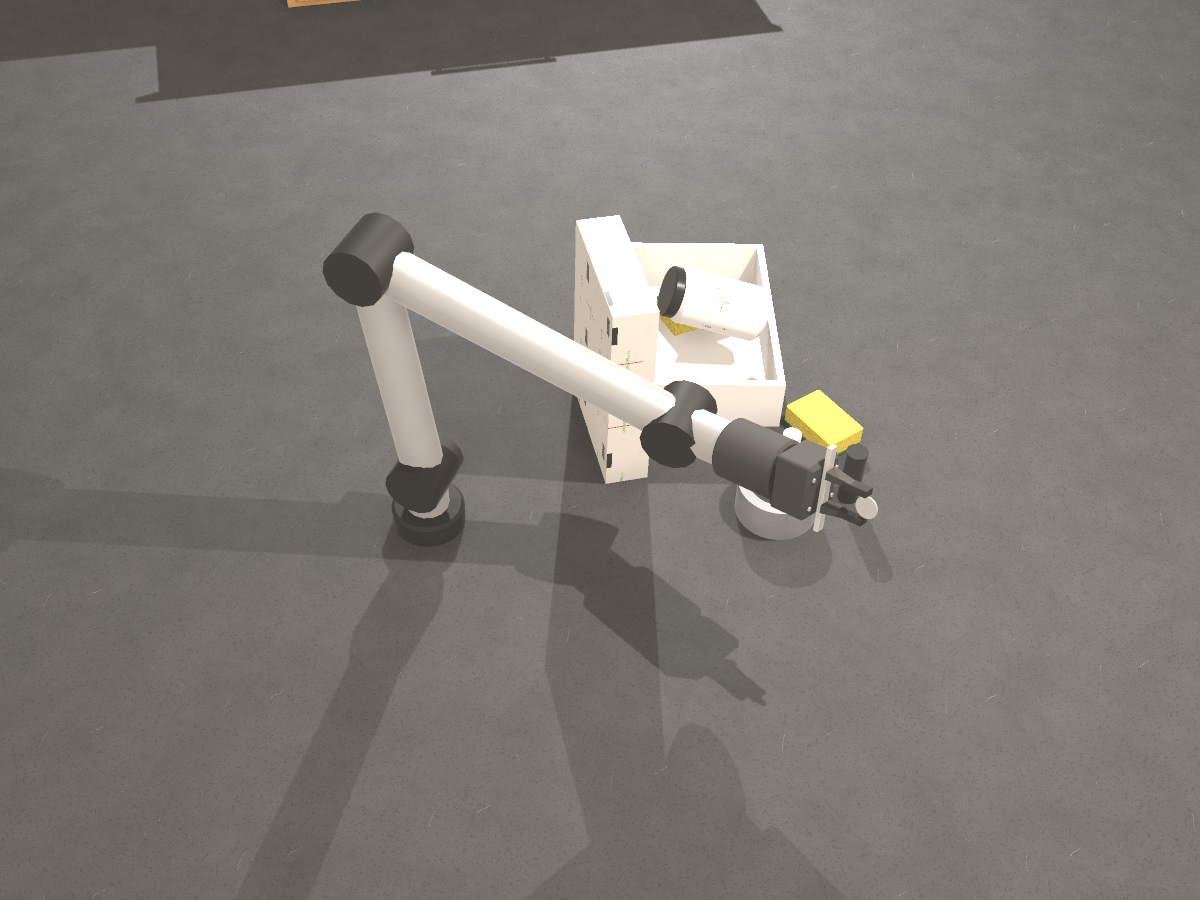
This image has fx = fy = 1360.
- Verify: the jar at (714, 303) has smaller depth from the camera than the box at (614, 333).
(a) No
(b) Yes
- a
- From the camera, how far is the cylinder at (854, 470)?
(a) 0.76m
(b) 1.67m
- b
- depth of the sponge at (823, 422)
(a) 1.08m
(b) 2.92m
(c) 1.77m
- c
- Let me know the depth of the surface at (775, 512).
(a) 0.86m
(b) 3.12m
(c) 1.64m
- c
